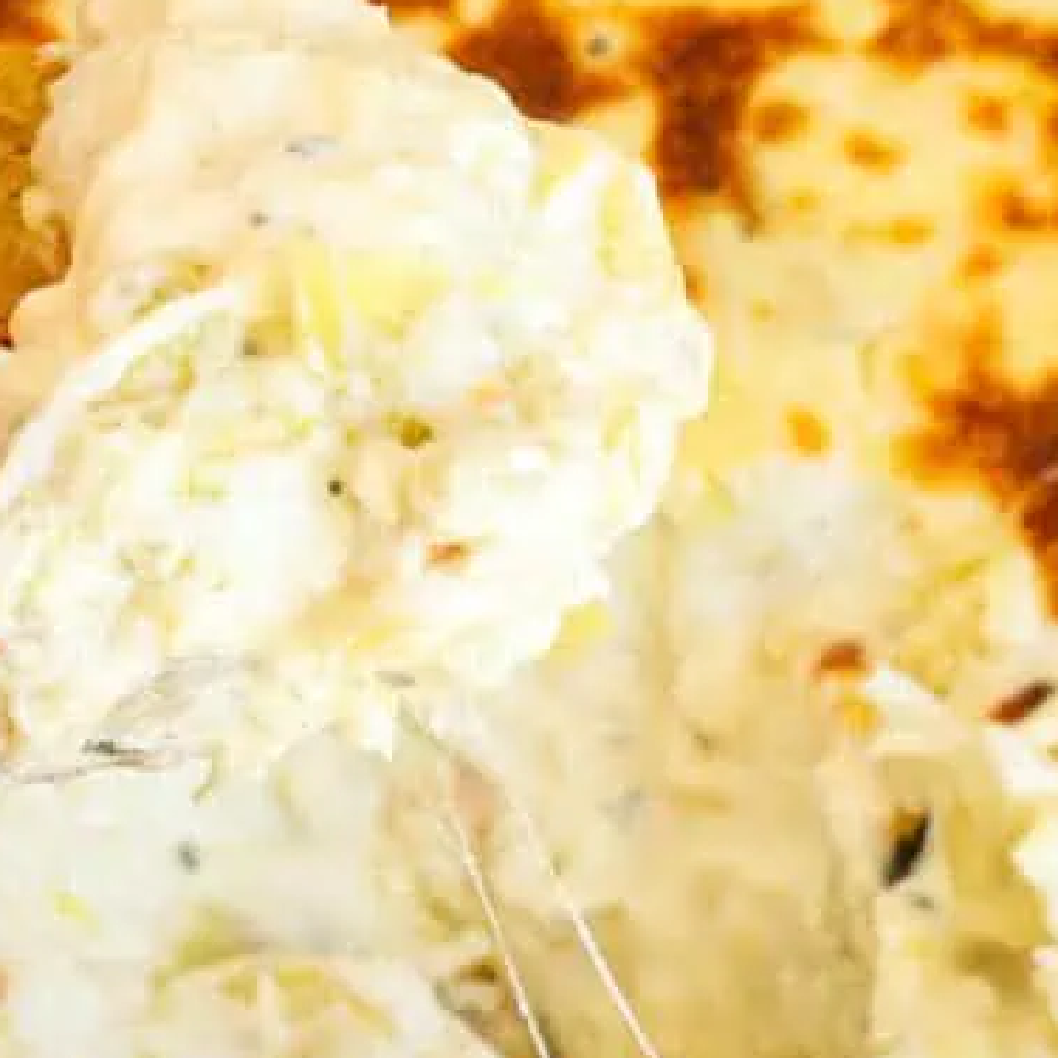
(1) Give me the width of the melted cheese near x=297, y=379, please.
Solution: 3.9 centimeters
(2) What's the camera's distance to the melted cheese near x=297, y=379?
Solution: 31.1 centimeters
